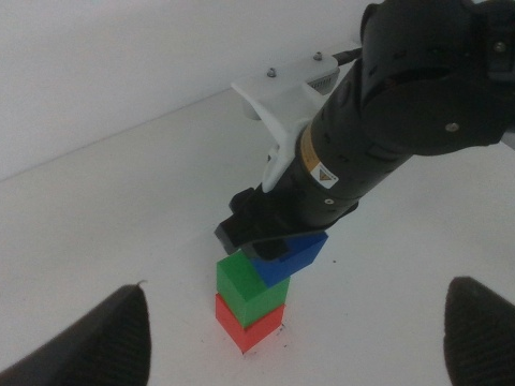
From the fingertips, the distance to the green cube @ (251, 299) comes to 31.1cm.
